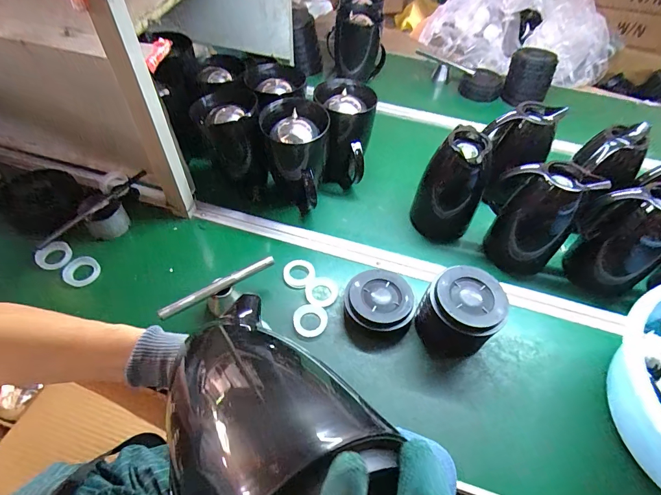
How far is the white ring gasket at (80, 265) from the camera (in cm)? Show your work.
Edge pixels: (61, 272), (101, 272)
True size ≈ 7.4 cm
Size in the image = 101 − 61 = 40 px
Focal length ≈ 370 px
Distance = focal length × true size / size in the image = 370 × 7.4 / 40 = 68.5 cm
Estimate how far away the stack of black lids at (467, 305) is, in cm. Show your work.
Edge pixels: (415, 312), (508, 312)
True size ≈ 15.3 cm
Size in the image = 508 − 415 = 93 px
Distance = focal length × true size / size in the image = 370 × 15.3 / 93 = 60.9 cm
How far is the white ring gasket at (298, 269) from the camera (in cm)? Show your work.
Edge pixels: (282, 274), (315, 274)
True size ≈ 6.3 cm
Size in the image = 315 − 282 = 33 px
Distance = focal length × true size / size in the image = 370 × 6.3 / 33 = 70.6 cm
